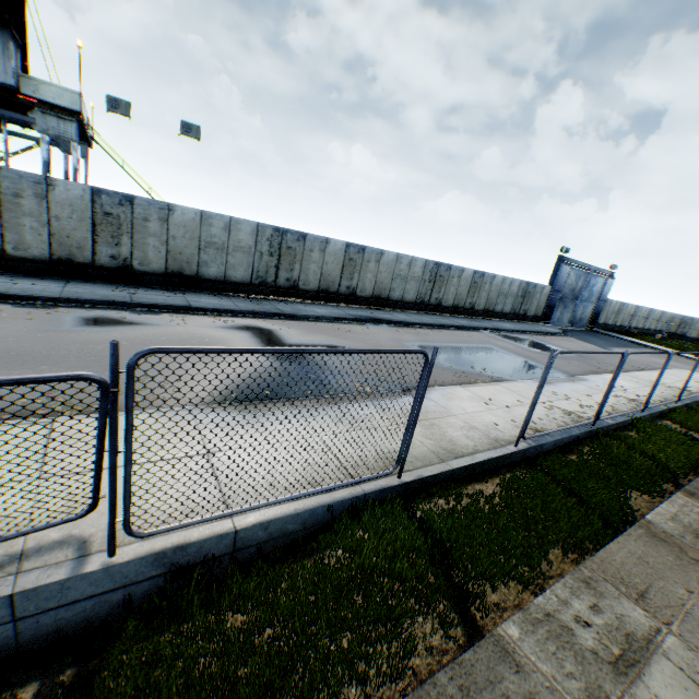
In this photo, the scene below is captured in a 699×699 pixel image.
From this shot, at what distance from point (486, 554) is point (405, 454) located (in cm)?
162

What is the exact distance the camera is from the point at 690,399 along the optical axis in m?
15.2

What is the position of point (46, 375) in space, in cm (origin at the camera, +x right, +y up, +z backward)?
(-211, -18, -243)

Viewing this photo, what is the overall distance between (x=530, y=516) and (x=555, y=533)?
1.24ft

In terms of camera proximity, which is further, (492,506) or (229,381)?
(229,381)

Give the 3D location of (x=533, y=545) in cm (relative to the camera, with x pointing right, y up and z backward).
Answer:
(258, -275, -490)

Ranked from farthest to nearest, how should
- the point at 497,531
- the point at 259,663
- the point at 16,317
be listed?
1. the point at 16,317
2. the point at 497,531
3. the point at 259,663

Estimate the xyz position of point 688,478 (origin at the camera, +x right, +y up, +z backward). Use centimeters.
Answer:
(761, -290, -784)

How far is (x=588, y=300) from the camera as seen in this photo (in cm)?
3588

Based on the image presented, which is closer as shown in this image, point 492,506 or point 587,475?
point 492,506

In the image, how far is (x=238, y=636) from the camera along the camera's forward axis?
310 centimetres

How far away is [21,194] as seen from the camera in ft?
38.3

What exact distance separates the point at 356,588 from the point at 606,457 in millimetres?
7455

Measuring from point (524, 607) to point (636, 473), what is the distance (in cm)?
587

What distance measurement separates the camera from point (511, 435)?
795cm

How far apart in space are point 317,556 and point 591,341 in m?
32.5

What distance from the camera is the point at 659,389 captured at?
15.8 m

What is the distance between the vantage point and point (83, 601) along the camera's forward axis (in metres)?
3.31

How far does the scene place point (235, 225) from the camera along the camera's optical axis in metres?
15.5

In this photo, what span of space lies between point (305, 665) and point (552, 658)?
7.81 ft

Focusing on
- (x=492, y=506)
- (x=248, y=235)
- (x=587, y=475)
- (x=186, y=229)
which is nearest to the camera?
(x=492, y=506)

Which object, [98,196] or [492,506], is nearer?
[492,506]

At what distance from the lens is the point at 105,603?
3.45 metres
